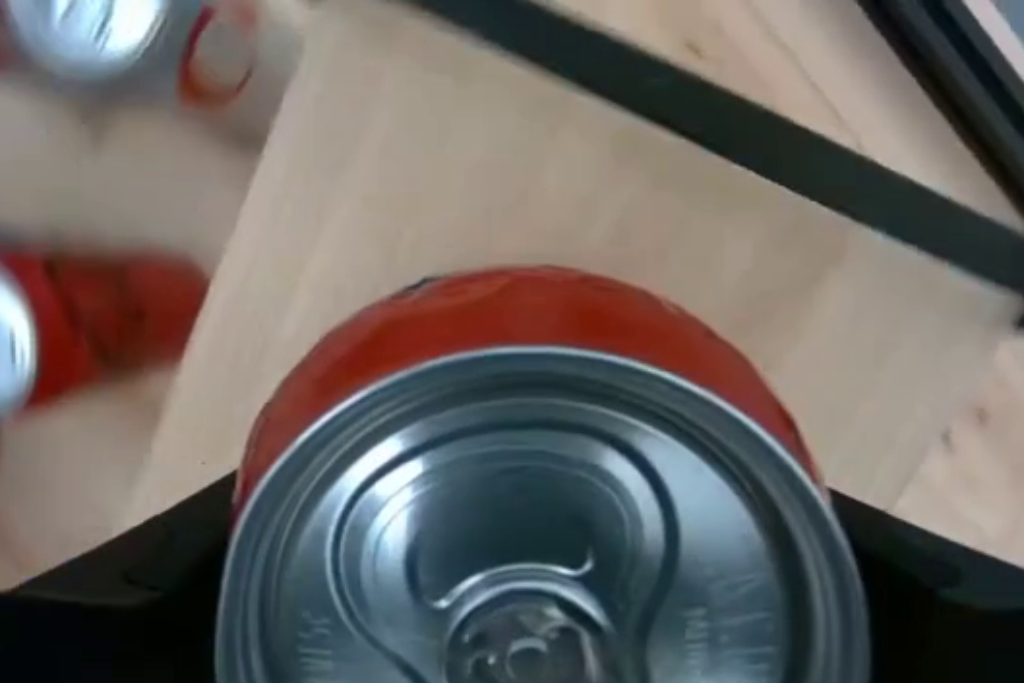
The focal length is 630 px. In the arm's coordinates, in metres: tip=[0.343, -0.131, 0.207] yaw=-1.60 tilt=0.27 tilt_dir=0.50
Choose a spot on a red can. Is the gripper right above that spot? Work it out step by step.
Red can: at (548, 482)
Spot straight below the gripper: (507, 458)
Gap right in the picture ≈ 0.006 m
Gap up in the picture ≈ 0.010 m (as if seen from straight overhead; perspective puts the point's pixel below the landing spot)
Picture right, in the arm's axes = (cos(yaw), sin(yaw)) = (cos(-1.60), sin(-1.60)) = (-0.029, -1.000)
Picture up, in the arm's axes = (-sin(yaw), cos(yaw)) = (1.000, -0.029)
Move = gap right × picture right + gap up × picture up = 0.006 × (-0.029, -1.000) + 0.010 × (1.000, -0.029) = (0.010, -0.006) m
Goal = tip + move = (0.343, -0.131) + (0.010, -0.006) = (0.353, -0.137) m
Length of the move = √(0.010² + (-0.006)²) = 0.012 m
Lined up (within 0.02 m)? 0.012 < 0.02, so yes
